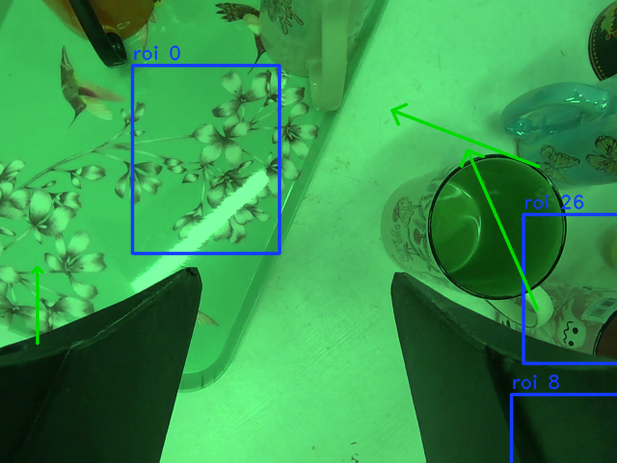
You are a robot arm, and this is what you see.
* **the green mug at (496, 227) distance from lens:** 33.5cm.
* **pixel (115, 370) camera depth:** 8.7cm.
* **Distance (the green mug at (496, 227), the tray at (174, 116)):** 30.4cm.
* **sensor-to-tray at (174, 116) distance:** 33.7cm.
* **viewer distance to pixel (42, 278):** 32.8cm.
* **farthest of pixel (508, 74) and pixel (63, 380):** Pixel (508, 74).
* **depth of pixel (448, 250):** 36.1cm.
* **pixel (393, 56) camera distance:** 36.1cm.
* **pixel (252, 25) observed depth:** 34.2cm.
